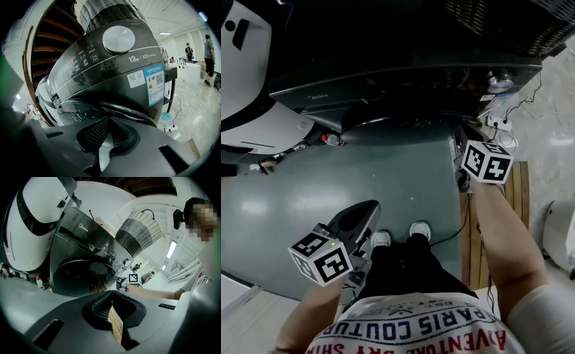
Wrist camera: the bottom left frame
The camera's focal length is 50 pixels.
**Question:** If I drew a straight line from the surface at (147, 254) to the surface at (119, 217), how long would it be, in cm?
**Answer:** My estimate is 399.6 cm.

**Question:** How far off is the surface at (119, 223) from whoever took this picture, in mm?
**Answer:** About 3384 mm from the camera.

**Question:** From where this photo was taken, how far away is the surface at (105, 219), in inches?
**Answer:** Looks like 48.8 in.

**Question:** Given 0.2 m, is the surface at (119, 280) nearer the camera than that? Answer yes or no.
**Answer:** No.

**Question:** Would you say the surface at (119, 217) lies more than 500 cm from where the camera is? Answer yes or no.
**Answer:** No.

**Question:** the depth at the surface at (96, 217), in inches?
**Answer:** 42.2 in from the camera.

